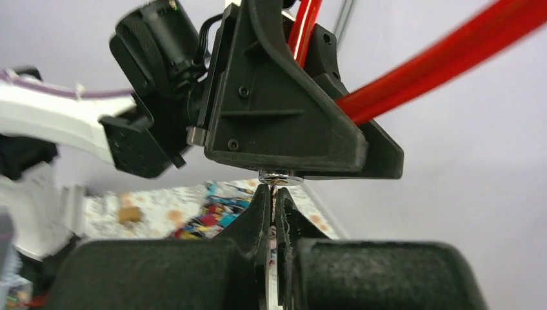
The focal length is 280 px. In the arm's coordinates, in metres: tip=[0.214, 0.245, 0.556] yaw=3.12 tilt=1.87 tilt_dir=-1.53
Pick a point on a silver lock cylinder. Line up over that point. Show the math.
Silver lock cylinder: at (278, 176)
Where the gripper would land: (274, 192)
Gap right in the image ≈ -0.002 m
Gap up in the image ≈ -0.008 m (measured in the arm's xy plane; from this camera angle, the point appears above the landing spot)
Image right, in the arm's axes = (cos(yaw), sin(yaw)) = (cos(3.12), sin(3.12)) = (-1.000, 0.022)
Image up, in the arm's axes = (-sin(yaw), cos(yaw)) = (-0.022, -1.000)
Move = gap right × image right + gap up × image up = -0.002 × (-1.000, 0.022) + (-0.008) × (-0.022, -1.000) = (0.002, 0.008) m
Target = tip + move = (0.214, 0.245) + (0.002, 0.008) = (0.216, 0.253) m
Length of the move = √(0.002² + 0.008²) = 0.008 m
Lined up before moving (within 0.02 m)? 0.008 < 0.02, so yes
